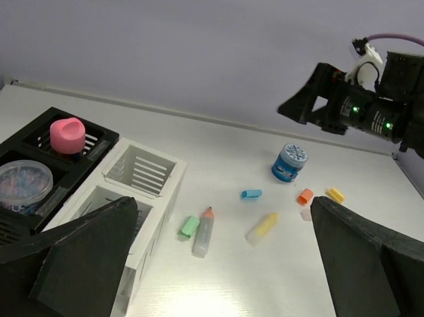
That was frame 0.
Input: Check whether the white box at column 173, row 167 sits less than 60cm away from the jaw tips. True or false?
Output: true
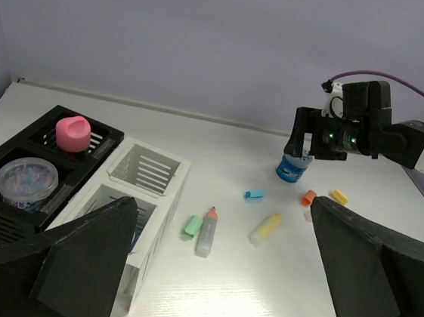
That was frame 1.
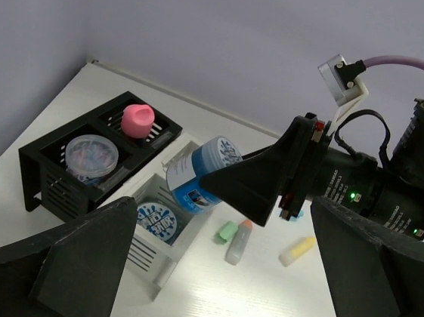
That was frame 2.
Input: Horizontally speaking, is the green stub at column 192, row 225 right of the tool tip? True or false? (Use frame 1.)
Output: false
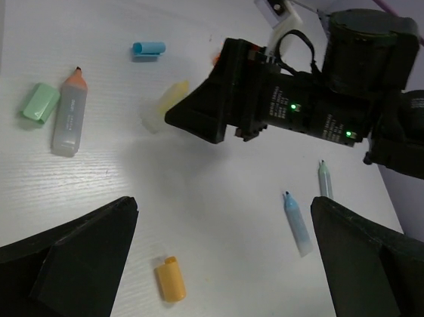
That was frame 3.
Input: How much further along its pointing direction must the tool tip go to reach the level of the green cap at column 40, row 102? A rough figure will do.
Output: 15cm
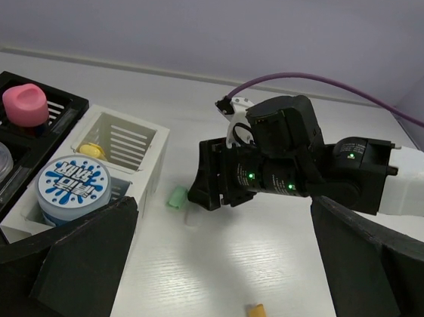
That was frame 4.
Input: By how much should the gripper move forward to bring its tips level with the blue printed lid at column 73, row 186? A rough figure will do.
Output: 8cm
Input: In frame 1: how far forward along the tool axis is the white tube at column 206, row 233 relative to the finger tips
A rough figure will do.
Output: 16cm
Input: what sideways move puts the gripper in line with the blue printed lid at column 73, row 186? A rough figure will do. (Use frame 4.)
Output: left by 14cm
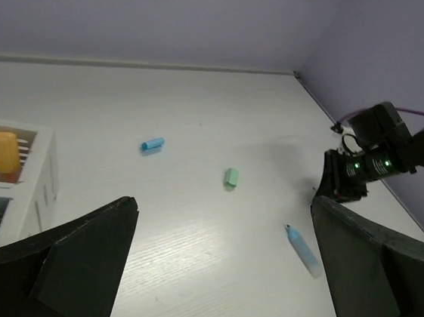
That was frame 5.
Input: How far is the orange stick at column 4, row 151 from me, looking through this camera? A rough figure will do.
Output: 32cm
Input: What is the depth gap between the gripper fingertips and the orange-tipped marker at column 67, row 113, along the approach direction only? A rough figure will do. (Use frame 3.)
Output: 16cm
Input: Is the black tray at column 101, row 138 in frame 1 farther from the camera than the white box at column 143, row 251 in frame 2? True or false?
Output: true
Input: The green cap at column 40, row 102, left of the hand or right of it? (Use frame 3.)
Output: left
